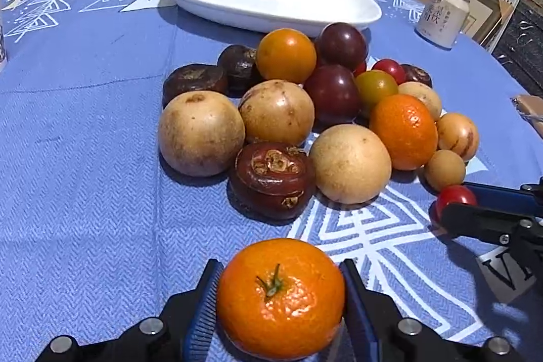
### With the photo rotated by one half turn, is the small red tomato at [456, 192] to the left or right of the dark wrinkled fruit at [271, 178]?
left

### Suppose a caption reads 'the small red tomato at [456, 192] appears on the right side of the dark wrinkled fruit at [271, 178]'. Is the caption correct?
yes

